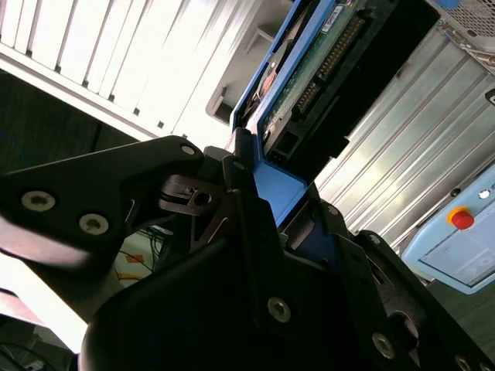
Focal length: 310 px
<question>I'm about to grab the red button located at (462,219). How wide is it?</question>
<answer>2.9 cm</answer>
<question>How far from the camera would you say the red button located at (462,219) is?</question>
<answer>47.9 cm</answer>
